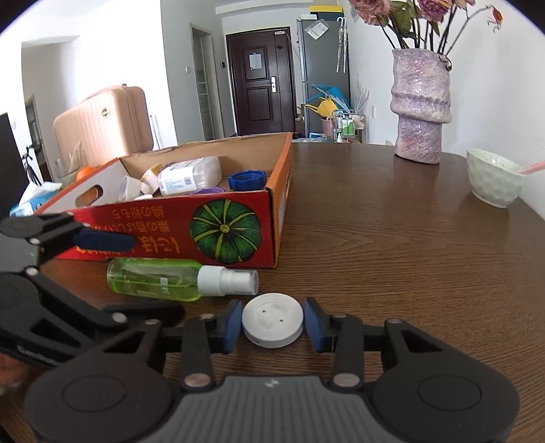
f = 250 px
### What distance separates the box at (218, 234) from the camera?
Maybe 19.3 cm.

### Can you estimate how far the purple vase at (422, 105) is from the white round lid at (272, 319)?
That's roughly 47.4 cm.

### Which is nearest the camera out of pixel (93, 303) and the white round lid at (272, 319)?
It's the white round lid at (272, 319).

### Which is closer: the purple vase at (422, 105), pixel (262, 126)?
Going with the purple vase at (422, 105).

